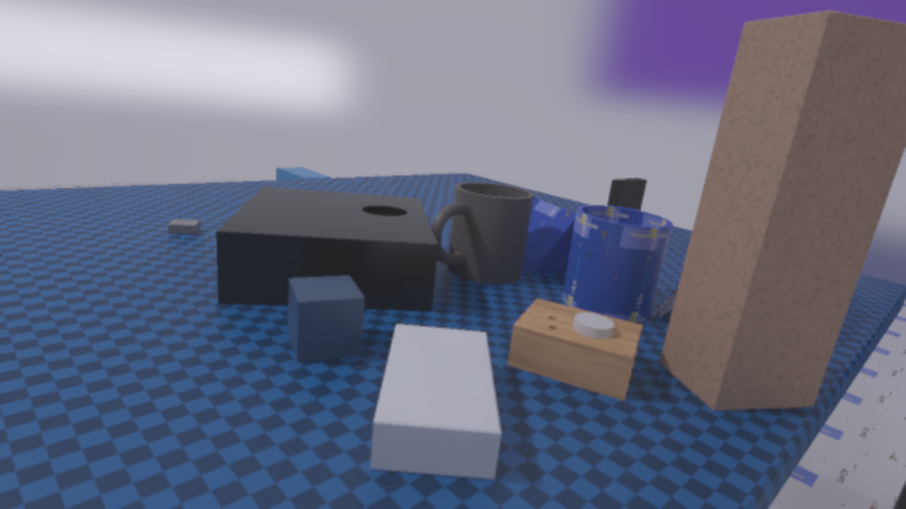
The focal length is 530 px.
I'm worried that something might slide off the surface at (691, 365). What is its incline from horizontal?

90 deg

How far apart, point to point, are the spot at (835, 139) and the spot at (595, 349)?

6 inches

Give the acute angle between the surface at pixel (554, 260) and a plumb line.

1 deg

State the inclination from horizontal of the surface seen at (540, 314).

0 deg

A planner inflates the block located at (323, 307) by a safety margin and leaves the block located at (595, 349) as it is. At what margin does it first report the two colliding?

4 inches

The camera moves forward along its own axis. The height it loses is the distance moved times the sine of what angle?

17 deg

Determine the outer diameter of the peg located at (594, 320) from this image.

1 inch

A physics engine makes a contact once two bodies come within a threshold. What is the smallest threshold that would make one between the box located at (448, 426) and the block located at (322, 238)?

3 inches

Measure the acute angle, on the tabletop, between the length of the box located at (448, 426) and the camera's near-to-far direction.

2 deg

